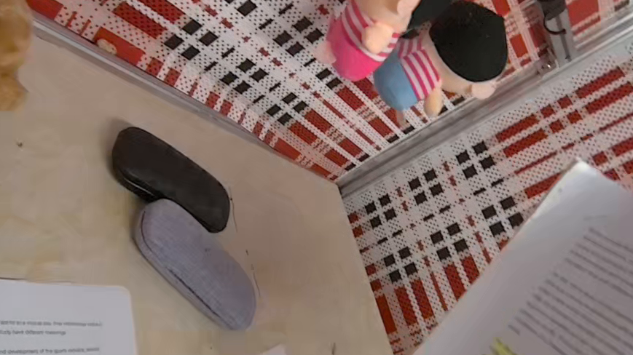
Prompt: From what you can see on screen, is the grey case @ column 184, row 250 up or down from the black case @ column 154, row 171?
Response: Down

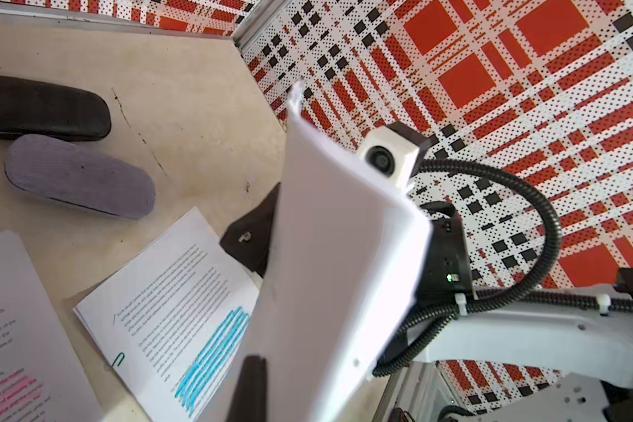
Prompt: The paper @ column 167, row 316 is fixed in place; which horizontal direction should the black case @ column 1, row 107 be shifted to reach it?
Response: Right

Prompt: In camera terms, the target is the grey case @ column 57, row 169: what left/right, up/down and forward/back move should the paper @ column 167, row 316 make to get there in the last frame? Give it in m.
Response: 0.101 m to the left, 0.161 m up and 0.049 m back

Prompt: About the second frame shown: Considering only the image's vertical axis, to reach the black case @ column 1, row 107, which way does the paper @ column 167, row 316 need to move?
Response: Up

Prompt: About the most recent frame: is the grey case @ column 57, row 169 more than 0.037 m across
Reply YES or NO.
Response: YES

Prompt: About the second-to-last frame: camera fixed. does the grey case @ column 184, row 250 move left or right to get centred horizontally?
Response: Right

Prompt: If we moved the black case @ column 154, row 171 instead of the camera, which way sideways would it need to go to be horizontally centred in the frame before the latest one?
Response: Right

